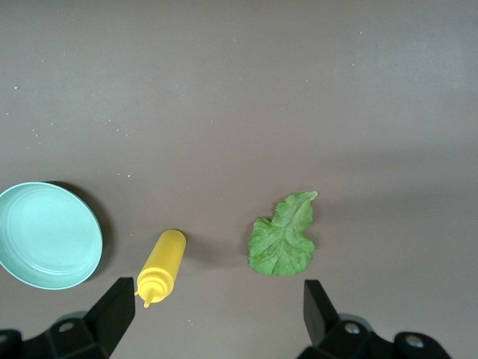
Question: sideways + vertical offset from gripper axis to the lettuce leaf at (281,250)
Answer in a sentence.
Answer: Aligning the claw with the lettuce leaf at (281,250) in the gripper's own frame takes 0.084 m right and 0.100 m down.

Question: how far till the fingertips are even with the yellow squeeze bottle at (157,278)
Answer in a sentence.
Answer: The remaining forward travel before the fingers are even with the yellow squeeze bottle at (157,278) is 0.184 m.

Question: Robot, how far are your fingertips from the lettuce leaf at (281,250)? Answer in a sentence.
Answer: Measured at the fingertips, my distance to the lettuce leaf at (281,250) is 0.351 m.

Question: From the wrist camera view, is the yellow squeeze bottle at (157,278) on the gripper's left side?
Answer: yes

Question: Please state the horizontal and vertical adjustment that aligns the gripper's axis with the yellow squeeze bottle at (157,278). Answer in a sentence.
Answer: Aligning the claw with the yellow squeeze bottle at (157,278) in gripper coordinates takes 0.091 m left and 0.083 m down.

